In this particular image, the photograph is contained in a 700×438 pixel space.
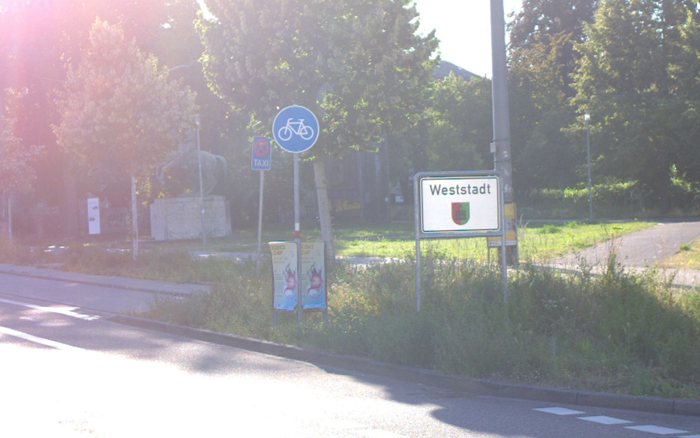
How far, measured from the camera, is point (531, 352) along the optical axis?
1550cm

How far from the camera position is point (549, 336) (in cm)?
1647

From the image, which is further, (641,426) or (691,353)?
(691,353)

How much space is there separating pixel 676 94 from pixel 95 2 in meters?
27.5

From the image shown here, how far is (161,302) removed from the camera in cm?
3090

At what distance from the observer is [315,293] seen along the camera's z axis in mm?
20672

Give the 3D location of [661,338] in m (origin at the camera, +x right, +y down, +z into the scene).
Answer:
(3.02, 1.15, 16.07)

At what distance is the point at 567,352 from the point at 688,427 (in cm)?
268

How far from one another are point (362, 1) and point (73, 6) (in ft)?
154

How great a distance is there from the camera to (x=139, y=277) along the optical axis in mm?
39851

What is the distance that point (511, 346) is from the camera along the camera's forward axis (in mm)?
15249

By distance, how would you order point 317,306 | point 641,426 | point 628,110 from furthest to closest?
point 628,110
point 317,306
point 641,426

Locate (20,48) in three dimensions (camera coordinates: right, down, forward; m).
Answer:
(-14.60, -7.51, 73.03)

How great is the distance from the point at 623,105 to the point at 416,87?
52528 mm

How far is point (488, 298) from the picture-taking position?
19759 mm

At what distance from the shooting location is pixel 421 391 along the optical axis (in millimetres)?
15563

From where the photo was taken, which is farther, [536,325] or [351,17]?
[351,17]

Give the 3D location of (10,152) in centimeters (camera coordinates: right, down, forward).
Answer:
(-1186, -232, 5750)

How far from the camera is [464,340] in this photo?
15.6 metres

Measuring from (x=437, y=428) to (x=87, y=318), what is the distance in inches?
614

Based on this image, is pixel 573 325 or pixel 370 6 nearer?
pixel 573 325

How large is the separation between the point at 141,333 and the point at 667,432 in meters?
12.8

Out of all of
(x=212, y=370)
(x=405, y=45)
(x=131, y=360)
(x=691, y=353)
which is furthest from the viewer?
(x=405, y=45)
